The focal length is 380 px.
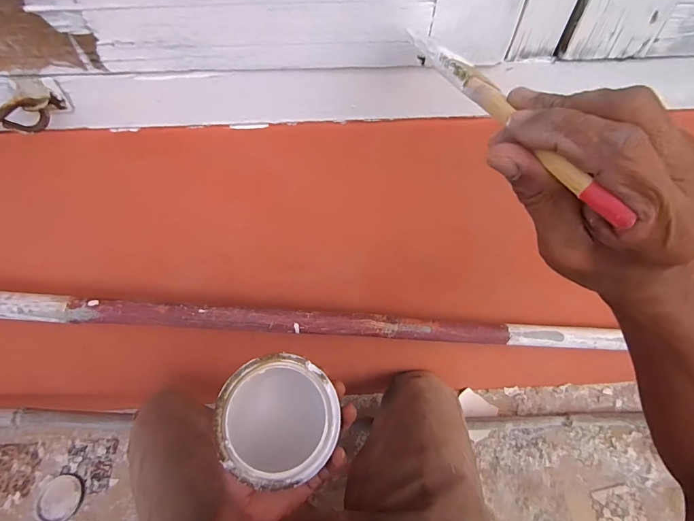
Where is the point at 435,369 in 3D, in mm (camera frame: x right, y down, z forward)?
(247, 308, 1071)

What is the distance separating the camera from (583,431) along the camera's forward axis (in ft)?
2.877

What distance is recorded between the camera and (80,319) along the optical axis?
1.448 ft

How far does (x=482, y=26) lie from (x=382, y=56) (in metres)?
0.069

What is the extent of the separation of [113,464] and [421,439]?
679 millimetres

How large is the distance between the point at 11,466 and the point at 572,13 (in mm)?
1213

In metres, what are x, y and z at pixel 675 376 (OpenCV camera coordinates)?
(0.216, 0.077, 0.254)

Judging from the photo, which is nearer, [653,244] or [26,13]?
[653,244]

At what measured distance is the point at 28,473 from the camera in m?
0.807

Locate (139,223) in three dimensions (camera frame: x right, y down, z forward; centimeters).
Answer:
(-43.1, -7.5, 78.8)

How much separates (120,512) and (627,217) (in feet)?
3.299

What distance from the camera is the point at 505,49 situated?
11.08 inches

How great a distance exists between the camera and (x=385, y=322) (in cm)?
54.4

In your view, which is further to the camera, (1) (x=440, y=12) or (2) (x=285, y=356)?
(2) (x=285, y=356)

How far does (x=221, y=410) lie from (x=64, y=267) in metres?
0.630

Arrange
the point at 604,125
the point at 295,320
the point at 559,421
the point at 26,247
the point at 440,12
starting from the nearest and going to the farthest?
the point at 604,125 → the point at 440,12 → the point at 295,320 → the point at 26,247 → the point at 559,421

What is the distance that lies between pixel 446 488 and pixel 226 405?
0.412 m

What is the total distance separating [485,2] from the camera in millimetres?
253

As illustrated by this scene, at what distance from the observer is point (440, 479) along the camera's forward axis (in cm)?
57.5

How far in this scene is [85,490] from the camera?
0.790m

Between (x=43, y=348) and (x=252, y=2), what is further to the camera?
(x=43, y=348)

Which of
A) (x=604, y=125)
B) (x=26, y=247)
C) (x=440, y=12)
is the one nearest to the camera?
(x=604, y=125)

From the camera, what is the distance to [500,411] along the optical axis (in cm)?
90.5
